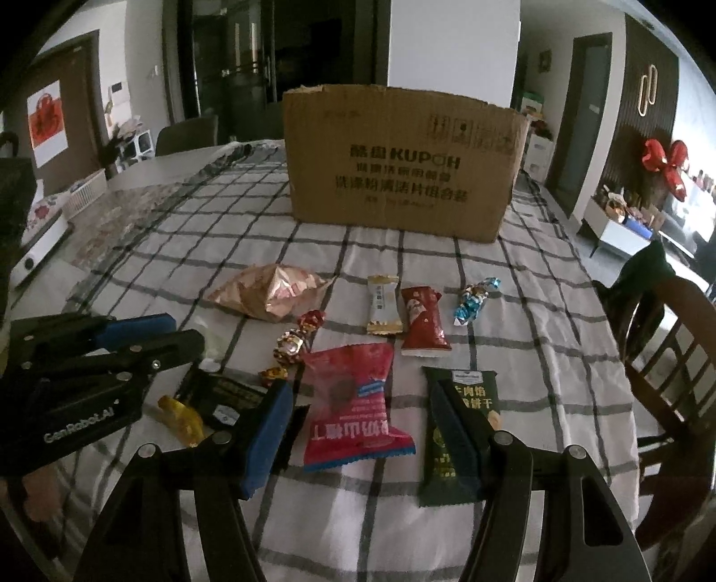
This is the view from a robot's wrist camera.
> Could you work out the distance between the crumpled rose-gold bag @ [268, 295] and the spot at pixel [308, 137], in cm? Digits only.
16
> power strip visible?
no
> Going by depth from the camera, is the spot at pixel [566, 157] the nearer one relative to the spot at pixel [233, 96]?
no
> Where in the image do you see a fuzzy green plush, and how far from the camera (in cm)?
not in this picture
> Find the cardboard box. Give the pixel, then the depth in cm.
[402, 165], 23 cm
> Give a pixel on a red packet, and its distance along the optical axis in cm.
[423, 323], 18 cm
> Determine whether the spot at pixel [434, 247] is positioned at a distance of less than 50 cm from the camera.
yes
